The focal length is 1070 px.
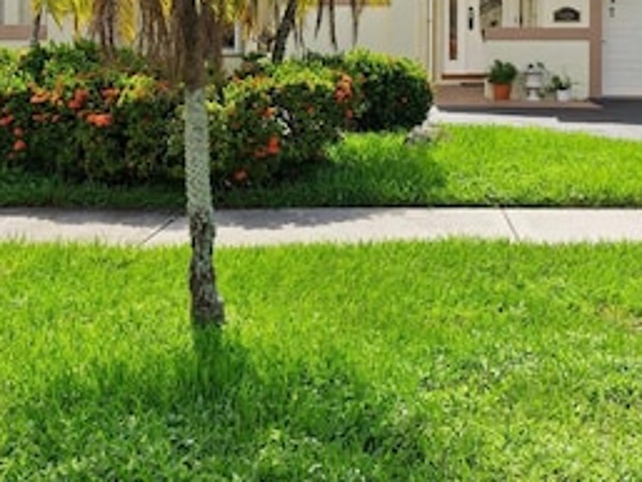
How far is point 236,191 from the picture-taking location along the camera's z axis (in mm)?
10820

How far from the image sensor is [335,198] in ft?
35.1

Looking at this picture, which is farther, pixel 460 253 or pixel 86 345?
pixel 460 253

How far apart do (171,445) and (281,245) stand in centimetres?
414

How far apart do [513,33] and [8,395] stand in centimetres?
1668

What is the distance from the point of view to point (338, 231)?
30.5 ft

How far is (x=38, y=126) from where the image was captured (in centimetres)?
1121

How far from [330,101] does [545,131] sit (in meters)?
5.11

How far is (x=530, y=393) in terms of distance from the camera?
5140 millimetres

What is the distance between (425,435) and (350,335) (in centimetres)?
145

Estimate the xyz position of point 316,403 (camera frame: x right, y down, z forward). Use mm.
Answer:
(-16, 729, 4950)

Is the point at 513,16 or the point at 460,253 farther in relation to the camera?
the point at 513,16

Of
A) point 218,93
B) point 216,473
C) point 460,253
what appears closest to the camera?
point 216,473

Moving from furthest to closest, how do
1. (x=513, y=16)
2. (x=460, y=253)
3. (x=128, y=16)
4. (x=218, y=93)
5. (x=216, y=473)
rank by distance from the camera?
1. (x=513, y=16)
2. (x=218, y=93)
3. (x=460, y=253)
4. (x=128, y=16)
5. (x=216, y=473)

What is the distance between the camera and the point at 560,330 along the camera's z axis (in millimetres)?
6153

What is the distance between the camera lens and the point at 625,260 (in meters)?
7.78

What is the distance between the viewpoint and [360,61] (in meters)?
15.3

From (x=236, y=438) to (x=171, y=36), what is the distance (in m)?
2.52

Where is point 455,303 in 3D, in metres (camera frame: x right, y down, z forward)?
(0.85, 0.39, 6.74)

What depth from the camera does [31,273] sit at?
301 inches

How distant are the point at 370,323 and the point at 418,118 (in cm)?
942

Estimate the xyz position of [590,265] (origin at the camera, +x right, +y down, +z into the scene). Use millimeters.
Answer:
(1953, 179, 7649)
